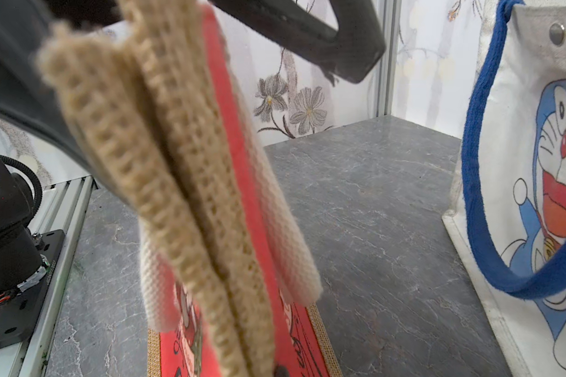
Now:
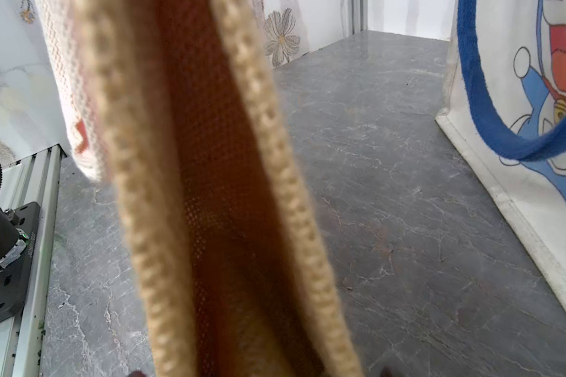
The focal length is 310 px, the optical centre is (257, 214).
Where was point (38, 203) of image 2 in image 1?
[63, 231]
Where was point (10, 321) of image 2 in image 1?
[18, 346]
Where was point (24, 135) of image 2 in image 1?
[63, 162]
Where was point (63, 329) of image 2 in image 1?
[65, 364]
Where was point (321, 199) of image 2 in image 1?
[323, 280]
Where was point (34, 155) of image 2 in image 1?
[68, 182]
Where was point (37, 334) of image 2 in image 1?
[39, 364]
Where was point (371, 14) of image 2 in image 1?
[395, 102]
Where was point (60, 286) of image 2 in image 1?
[69, 319]
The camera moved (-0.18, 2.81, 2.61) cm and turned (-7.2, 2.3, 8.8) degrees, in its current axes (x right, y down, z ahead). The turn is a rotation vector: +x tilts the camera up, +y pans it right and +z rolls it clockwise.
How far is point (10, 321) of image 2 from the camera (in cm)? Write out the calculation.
Same point in image 1: (18, 346)
Lens distortion: small, but non-square pixels can throw off triangulation
Estimated depth ~ 30.5 cm
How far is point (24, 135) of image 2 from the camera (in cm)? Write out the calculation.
Same point in image 1: (63, 162)
Lens distortion: small
With the camera's turn undone = (63, 162) rotated by (7.2, -2.3, -8.8) degrees = (31, 152)
Shift in y = 152 - 135 = 17 px
Pixels from centre = 152 - 214 = -62 px
Depth = (focal length * move down - pixels from centre * move ahead) / shift = (310 * 2.81 - (-62) * 2.61) / 17 = (871.1 - (-161.82)) / 17 = 1032.92 / 17 = 60.8 cm
